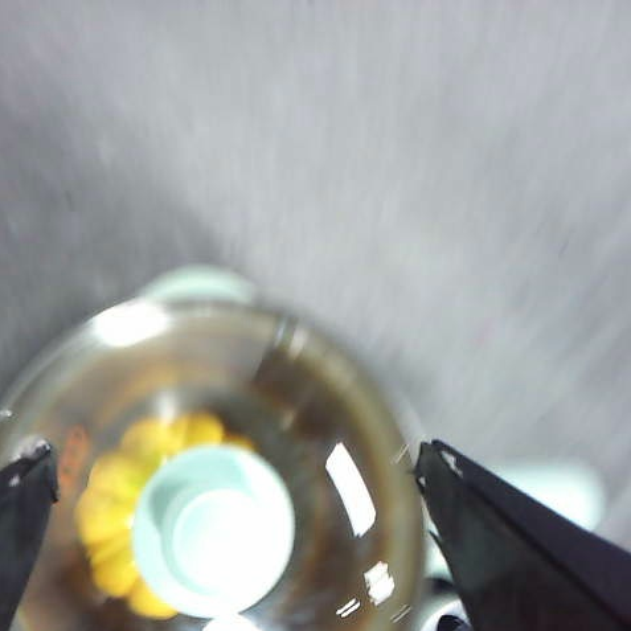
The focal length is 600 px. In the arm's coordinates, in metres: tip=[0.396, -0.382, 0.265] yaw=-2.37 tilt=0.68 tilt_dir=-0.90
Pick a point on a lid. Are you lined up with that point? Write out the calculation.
Lid: at (203, 462)
Spot straight below the gripper: (230, 478)
Offset right in the picture ≈ -0.008 m
Offset up in the picture ≈ 0.005 m
Picture right, in the arm's axes = (cos(yaw), sin(yaw)) = (cos(-2.37), sin(-2.37)) = (-0.717, -0.697)
Picture up, in the arm's axes = (-sin(yaw), cos(yaw)) = (0.697, -0.717)
Move = offset right × picture right + offset up × picture up = -0.008 × (-0.717, -0.697) + 0.005 × (0.697, -0.717) = (0.009, 0.002) m
Target = tip + move = (0.396, -0.382) + (0.009, 0.002) = (0.405, -0.380) m
Length of the move = √(0.009² + 0.002²) = 0.009 m
Lined up (within 0.02 m)? 0.009 < 0.02, so yes
